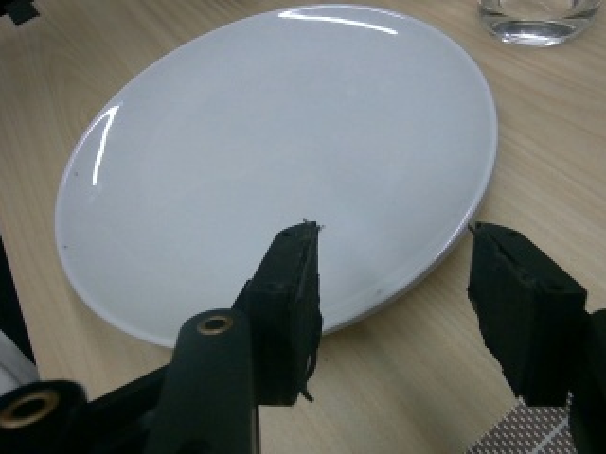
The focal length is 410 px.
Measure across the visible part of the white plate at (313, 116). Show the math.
Real span: about 19.4 cm
Edges: (60, 191), (494, 154)
Span in pixels = sqrt((494 - 60)^2 + (191 - 154)^2) = 436 px
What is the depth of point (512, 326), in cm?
7.8
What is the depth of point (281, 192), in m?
0.194
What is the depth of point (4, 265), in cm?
27.4
